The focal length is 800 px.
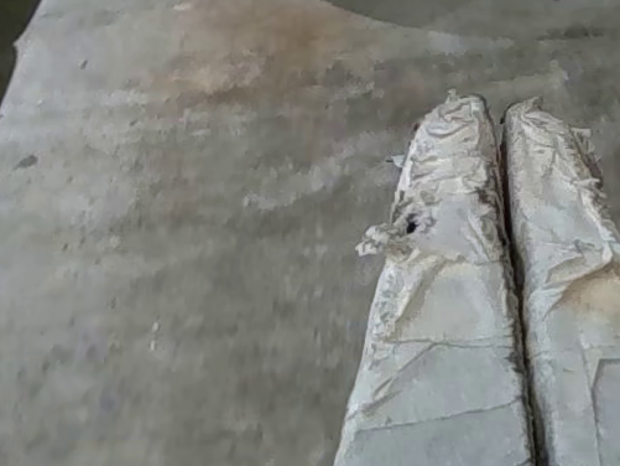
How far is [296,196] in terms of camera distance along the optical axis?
0.969 m

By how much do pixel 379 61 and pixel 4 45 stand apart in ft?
1.896

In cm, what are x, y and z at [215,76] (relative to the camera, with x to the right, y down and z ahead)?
(-13.0, -22.1, 113.2)

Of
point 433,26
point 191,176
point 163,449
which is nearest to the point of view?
point 163,449

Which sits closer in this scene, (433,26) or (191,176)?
(191,176)

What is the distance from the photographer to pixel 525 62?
3.436 feet

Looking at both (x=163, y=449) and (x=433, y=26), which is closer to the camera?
(x=163, y=449)

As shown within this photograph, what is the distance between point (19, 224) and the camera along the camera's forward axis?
3.341ft

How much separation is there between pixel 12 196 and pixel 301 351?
0.449 meters

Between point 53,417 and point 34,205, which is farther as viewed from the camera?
point 34,205

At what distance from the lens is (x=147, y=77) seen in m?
1.152

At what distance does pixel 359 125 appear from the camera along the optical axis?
102.2 cm

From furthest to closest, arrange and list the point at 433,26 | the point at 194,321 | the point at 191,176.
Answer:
the point at 433,26, the point at 191,176, the point at 194,321

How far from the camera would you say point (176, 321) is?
890 millimetres

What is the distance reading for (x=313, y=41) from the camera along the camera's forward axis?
1.145m

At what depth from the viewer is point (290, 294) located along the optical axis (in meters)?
0.885

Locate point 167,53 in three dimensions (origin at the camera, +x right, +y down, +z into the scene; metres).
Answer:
(-0.204, -0.262, 1.182)

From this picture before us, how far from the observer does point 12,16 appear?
1301mm

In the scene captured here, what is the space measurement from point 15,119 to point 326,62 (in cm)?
43.0

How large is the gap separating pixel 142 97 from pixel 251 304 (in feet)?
1.303

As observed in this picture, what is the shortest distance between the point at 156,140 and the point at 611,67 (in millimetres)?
612

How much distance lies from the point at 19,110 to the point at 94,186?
0.209 metres

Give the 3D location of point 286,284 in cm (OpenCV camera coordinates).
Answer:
(-2.4, 5.5, 89.2)
